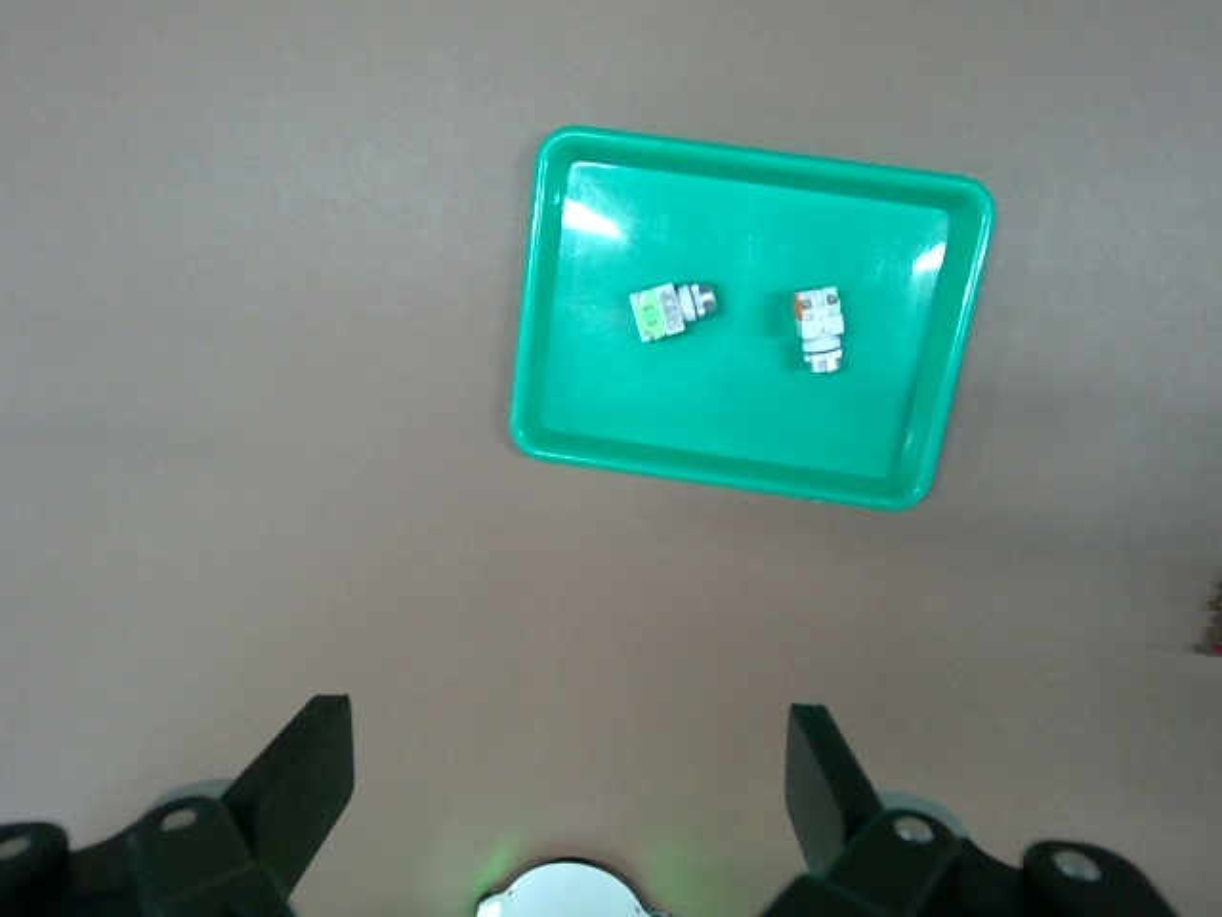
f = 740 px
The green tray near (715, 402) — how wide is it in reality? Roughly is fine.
about 34cm

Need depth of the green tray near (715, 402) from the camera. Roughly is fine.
about 60cm

